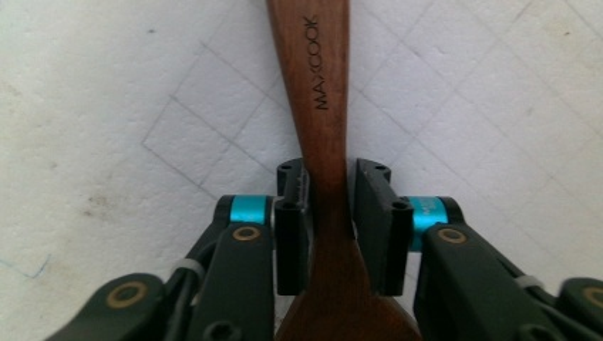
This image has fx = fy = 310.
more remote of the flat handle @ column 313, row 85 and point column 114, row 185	point column 114, row 185
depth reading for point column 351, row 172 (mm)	98
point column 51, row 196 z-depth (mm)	109
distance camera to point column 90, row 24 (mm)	95
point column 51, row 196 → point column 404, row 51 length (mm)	130
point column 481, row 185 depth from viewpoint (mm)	107
